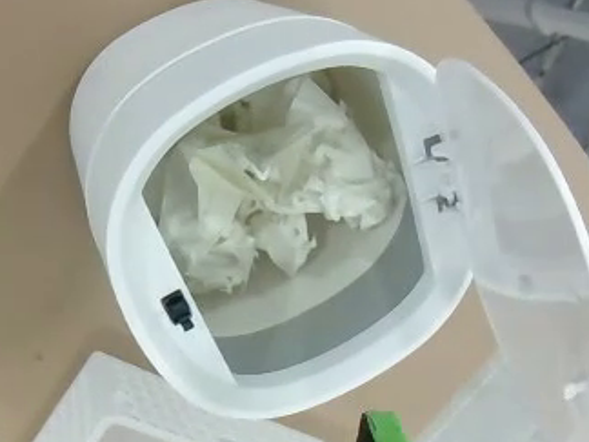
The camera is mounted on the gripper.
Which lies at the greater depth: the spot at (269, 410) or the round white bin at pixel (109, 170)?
The spot at (269, 410).
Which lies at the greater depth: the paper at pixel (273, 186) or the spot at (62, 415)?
The spot at (62, 415).
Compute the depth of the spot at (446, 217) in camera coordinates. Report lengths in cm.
About 24.2 cm.
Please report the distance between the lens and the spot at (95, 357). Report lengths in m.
About 0.353 m.
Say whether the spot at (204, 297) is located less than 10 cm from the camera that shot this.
No.
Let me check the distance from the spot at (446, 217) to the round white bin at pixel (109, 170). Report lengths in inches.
About 4.8 in.
